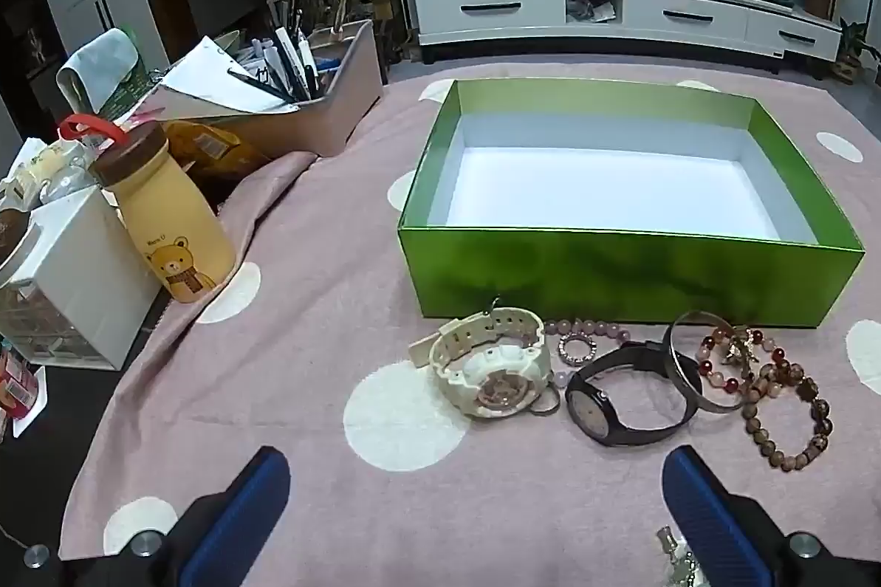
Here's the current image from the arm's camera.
For the black watch @ column 586, row 402 versus the yellow bear bottle in the camera frame, the vertical direction is down.
Moving the yellow bear bottle over to the cream watch @ column 488, row 379 requires a horizontal shift in the frame to the right.
With the green box @ column 525, row 162 as reference, camera depth of the cream watch @ column 488, row 379: closer.
Taking the green box @ column 525, row 162 as reference, the yellow bear bottle appears on the left side in the photo.
